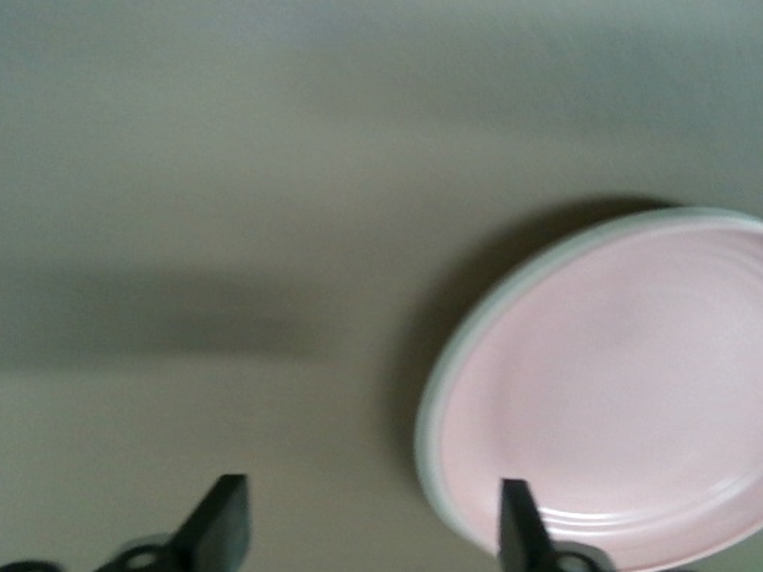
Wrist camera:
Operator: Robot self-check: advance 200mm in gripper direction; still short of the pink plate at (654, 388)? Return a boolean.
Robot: False
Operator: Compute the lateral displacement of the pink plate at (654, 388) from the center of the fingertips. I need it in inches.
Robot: From here, 4.9in to the right.
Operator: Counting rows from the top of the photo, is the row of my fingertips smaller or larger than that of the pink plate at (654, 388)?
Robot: The row number is larger for the fingertips.
